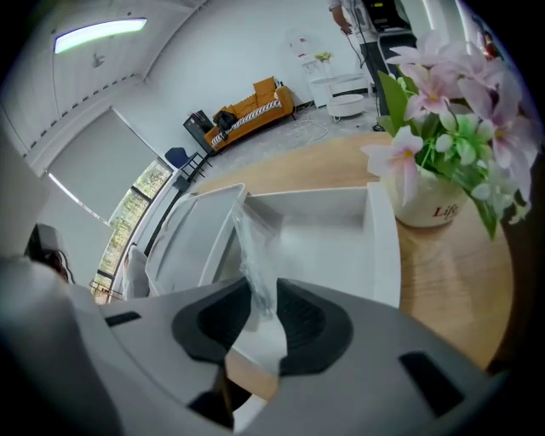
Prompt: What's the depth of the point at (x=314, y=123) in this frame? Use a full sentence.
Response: The camera sees the point at (x=314, y=123) at a depth of 4.6 feet.

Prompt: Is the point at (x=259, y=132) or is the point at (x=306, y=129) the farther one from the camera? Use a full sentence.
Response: Comparing the point at (x=306, y=129) and the point at (x=259, y=132), the more distant object is the point at (x=259, y=132).

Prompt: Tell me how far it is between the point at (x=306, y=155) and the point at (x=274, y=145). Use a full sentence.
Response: The Euclidean distance from the point at (x=306, y=155) to the point at (x=274, y=145) measures 4.8 feet.

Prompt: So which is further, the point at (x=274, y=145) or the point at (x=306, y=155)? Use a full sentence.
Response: Checking the point at (x=274, y=145) against the point at (x=306, y=155), the farther from the camera turns out to be the point at (x=274, y=145).

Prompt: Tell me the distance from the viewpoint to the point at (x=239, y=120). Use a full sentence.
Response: From the lens, the point at (x=239, y=120) is about 6.5 feet away.

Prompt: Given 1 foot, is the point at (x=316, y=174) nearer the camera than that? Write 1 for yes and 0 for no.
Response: 1

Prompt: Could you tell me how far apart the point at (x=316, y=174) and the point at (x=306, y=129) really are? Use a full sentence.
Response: Measured in 3D, the distance from the point at (x=316, y=174) to the point at (x=306, y=129) is 5.3 feet.

